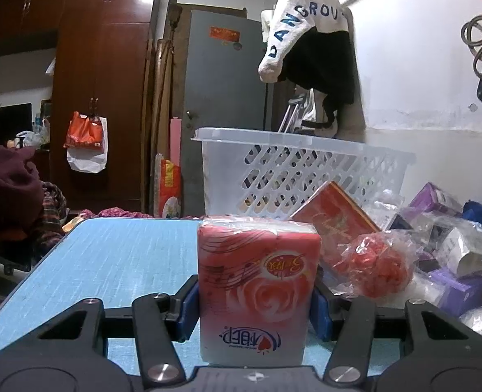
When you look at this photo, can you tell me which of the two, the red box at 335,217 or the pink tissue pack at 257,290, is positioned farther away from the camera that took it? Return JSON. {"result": "red box"}
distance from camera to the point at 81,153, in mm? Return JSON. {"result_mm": 2145}
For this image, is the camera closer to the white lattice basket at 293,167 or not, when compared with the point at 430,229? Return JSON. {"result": false}
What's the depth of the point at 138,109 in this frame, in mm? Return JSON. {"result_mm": 2241}
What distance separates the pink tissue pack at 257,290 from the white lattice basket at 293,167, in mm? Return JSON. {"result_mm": 220}
